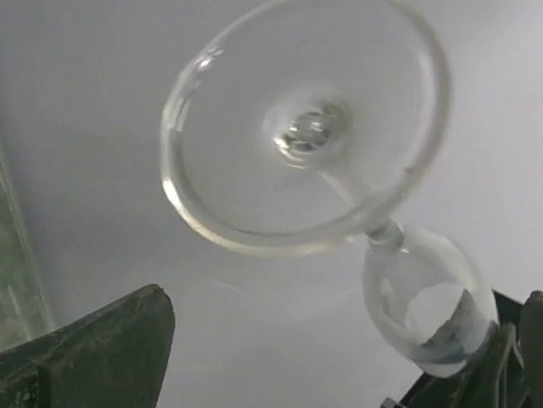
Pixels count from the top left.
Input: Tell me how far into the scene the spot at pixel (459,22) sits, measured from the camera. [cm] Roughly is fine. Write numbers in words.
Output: sixty-seven centimetres
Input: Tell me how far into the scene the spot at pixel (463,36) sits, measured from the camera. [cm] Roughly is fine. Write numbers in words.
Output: sixty-seven centimetres
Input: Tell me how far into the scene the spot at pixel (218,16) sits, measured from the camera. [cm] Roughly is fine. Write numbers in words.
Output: seventy-four centimetres
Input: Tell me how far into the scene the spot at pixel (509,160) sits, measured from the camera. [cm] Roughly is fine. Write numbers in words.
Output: sixty-five centimetres
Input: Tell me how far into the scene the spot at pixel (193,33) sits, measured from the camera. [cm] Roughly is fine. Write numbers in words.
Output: seventy-five centimetres
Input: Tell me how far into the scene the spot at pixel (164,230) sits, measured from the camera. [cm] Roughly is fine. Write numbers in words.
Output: seventy-five centimetres
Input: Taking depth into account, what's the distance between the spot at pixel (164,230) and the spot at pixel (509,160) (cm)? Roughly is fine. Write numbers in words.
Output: forty-one centimetres
